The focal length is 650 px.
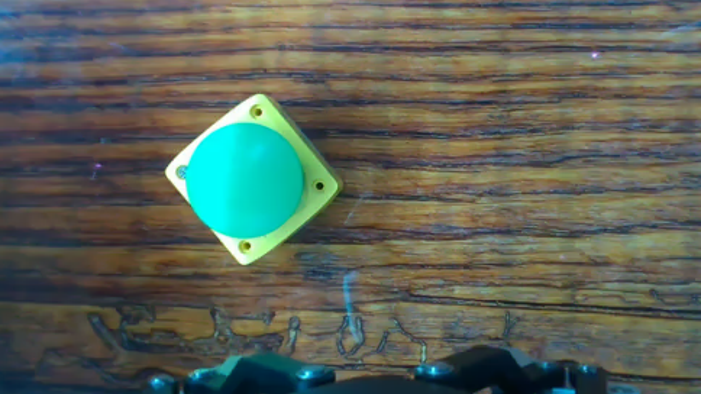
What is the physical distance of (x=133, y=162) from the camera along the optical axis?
434mm

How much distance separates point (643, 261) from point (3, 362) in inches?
16.54

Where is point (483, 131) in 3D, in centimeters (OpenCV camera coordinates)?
(8.7, -4.3, 42.3)

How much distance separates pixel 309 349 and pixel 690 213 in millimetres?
264

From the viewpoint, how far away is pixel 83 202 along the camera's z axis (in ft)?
1.43

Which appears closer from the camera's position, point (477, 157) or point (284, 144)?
point (284, 144)

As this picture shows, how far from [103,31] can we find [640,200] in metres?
0.37

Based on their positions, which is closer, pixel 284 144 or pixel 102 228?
pixel 284 144

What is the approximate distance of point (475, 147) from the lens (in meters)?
0.42

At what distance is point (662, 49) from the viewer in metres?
0.42

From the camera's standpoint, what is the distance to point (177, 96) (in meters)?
0.43

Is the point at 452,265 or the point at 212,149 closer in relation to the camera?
the point at 212,149

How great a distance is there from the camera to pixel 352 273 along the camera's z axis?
430 millimetres

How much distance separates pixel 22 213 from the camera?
1.436 feet

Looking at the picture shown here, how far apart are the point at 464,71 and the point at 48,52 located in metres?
0.27

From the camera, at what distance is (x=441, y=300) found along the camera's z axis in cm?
42.8

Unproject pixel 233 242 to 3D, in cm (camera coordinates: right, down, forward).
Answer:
(-6.5, 2.5, 37.1)

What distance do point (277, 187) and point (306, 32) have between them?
0.13 metres

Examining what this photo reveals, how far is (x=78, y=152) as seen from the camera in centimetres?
43.5

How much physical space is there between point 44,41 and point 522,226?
0.33 metres

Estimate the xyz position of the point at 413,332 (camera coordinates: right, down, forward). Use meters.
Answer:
(0.041, 0.088, 0.430)
